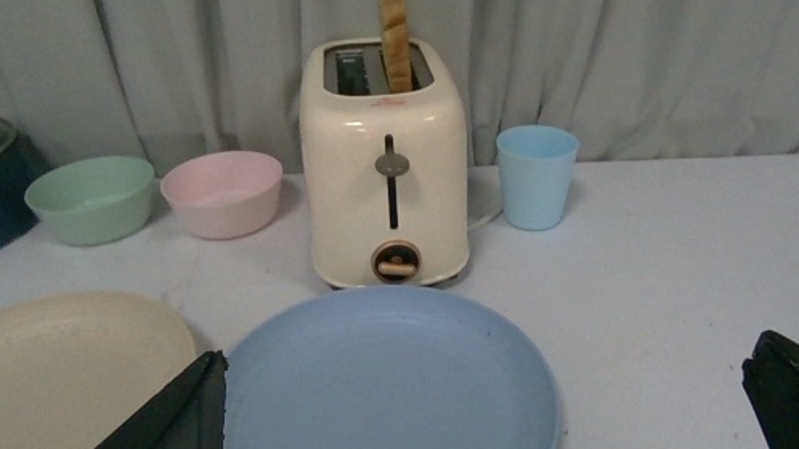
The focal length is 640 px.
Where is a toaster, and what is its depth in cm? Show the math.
Position in the image: (382, 148)
Edge pixels: (304, 163), (466, 160)
Span in the image = √((466 - 304)² + (163 - 160)²) = 162 px
True span ≈ 12.3 cm
Distance from the camera = focal length × true span / span in the image = 640 × 12.3 / 162 = 48.6 cm
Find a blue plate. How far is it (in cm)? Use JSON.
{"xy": [393, 424], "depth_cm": 41.1}
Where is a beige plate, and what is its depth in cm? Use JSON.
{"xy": [12, 395], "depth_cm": 44.1}
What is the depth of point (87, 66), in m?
0.636
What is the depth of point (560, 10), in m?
0.613
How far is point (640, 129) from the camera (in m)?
0.712
